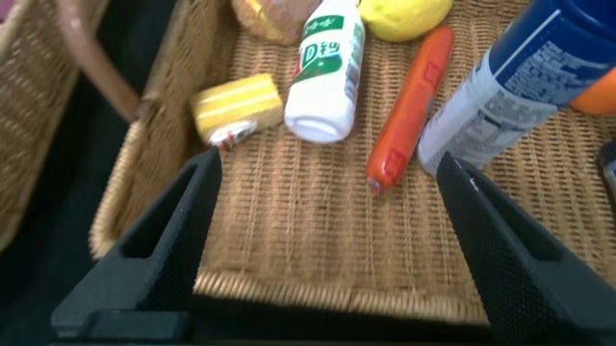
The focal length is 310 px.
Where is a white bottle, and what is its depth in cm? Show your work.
Pixel: (325, 72)
Opposite edges: (297, 65), (360, 75)
Size in pixels = sqrt((360 - 297)^2 + (75 - 65)^2) = 64 px
True size ≈ 4.8 cm
Depth = focal length * true size / size in pixels = 310 * 4.8 / 64 = 23.2 cm
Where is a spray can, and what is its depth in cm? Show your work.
Pixel: (510, 91)
Opposite edges: (489, 48), (548, 117)
Size in pixels = sqrt((548 - 489)^2 + (117 - 48)^2) = 91 px
True size ≈ 4.7 cm
Depth = focal length * true size / size in pixels = 310 * 4.7 / 91 = 16.0 cm
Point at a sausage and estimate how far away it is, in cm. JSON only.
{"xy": [409, 105], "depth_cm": 23.7}
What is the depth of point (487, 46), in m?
0.313
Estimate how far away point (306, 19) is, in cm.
26.1
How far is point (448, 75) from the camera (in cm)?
29.0
